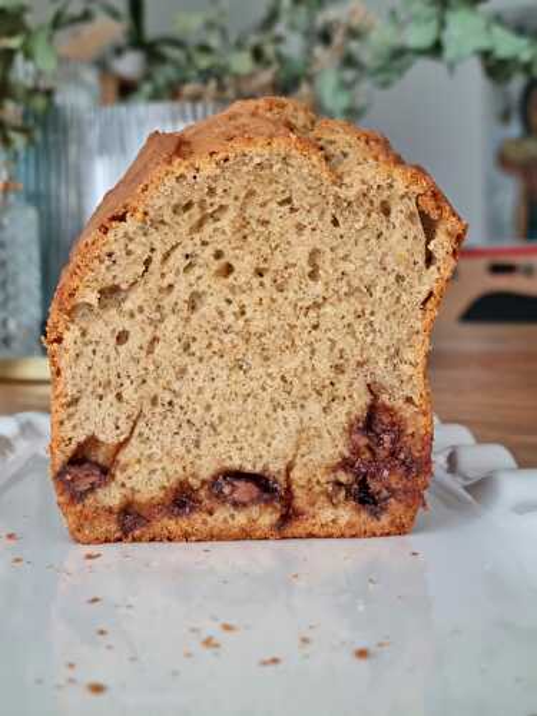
- Which of the slice of cake and the spot at (32, 424) is at the greater distance from the camera? Tell me briefly.
- The spot at (32, 424) sits farther back.
- Distance of the spot at (388, 304) from camera < 6 inches? Answer yes or no.
- No
- Report the depth value at the spot at (258, 272). Tell me briefly.
- Maybe 14.1 inches.
- Distance of the spot at (338, 244) from the lens? Tell me briefly.
- Depth: 14.0 inches.
